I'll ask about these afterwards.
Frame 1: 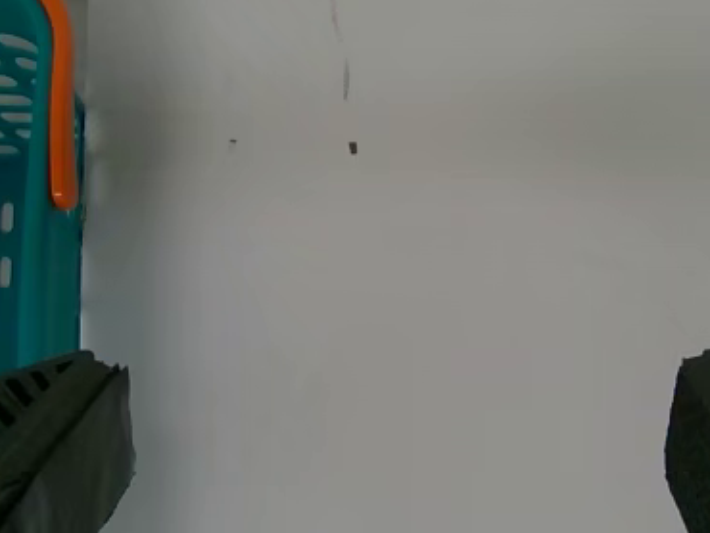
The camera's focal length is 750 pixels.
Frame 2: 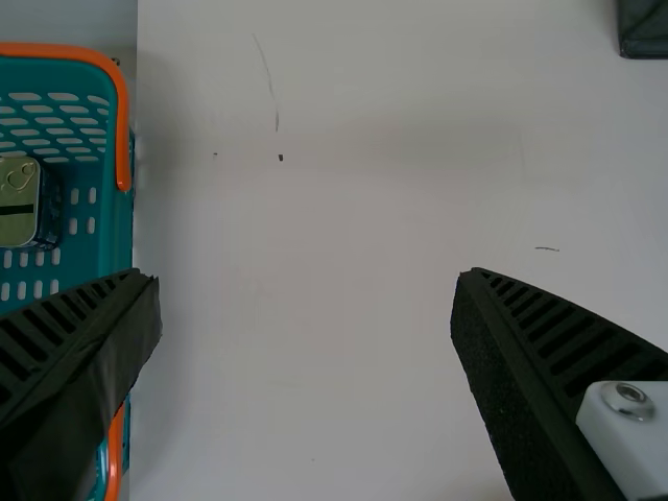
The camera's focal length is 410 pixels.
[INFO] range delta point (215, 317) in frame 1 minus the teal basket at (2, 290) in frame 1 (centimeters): -15
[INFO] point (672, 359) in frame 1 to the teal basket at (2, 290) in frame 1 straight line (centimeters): 41
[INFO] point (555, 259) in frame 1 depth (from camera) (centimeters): 36
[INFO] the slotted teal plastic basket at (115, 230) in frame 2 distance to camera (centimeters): 29
